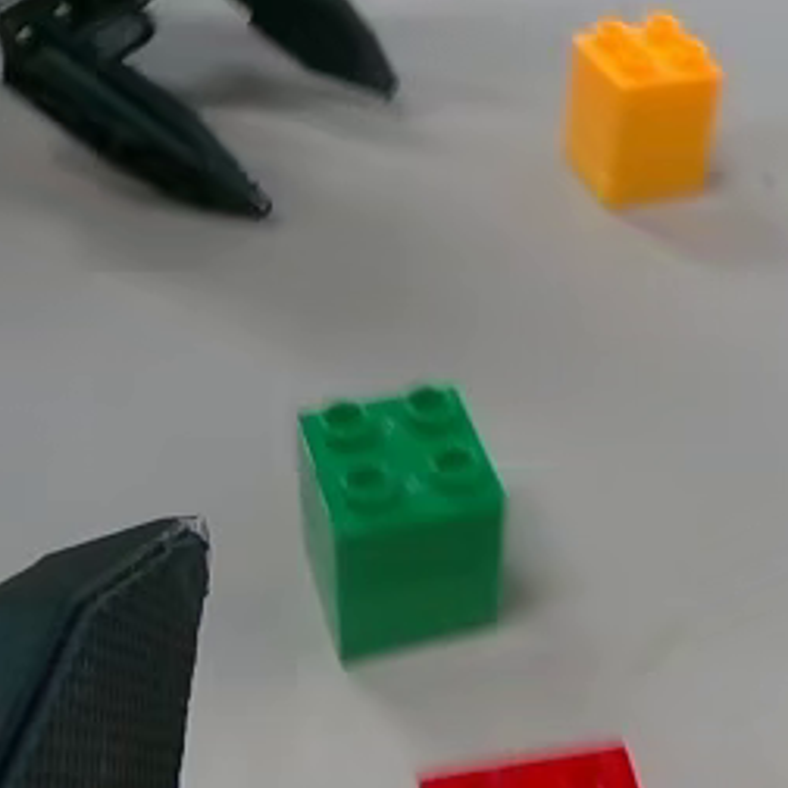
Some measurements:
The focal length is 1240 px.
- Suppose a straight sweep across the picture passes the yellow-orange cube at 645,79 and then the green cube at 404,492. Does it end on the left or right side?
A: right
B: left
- B: left
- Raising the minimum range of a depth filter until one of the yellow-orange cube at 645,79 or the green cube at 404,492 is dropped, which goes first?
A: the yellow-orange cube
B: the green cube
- B: the green cube
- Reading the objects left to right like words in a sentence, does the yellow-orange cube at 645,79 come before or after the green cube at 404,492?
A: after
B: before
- A: after
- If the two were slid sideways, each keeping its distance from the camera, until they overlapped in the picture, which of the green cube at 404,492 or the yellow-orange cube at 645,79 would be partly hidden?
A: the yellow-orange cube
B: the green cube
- A: the yellow-orange cube
